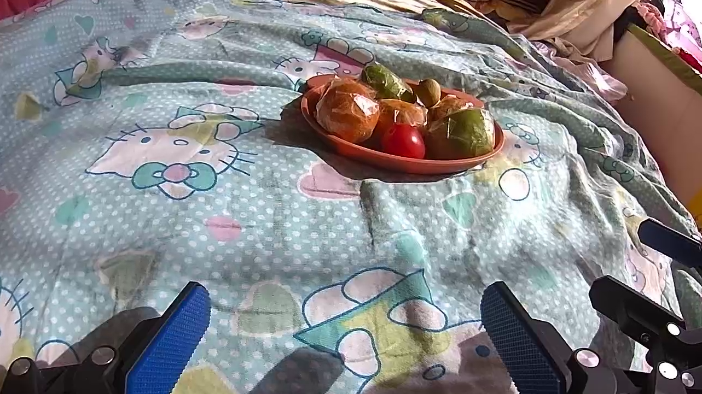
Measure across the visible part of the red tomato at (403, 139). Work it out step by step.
True span: about 2.7 cm
Endpoints: (383, 136), (424, 143)
Apparent span = sqrt((424 - 383)^2 + (143 - 136)^2) = 42 px
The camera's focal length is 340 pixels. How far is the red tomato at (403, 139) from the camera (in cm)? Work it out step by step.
Distance from the camera = focal length * true span / apparent span = 340 * 2.7 / 42 = 21.9 cm
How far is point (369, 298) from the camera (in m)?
0.156
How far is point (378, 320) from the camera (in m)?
0.148
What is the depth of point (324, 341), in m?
0.136
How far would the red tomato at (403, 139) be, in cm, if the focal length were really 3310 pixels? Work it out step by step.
Distance from the camera = focal length * true span / apparent span = 3310 * 2.7 / 42 = 212.8 cm
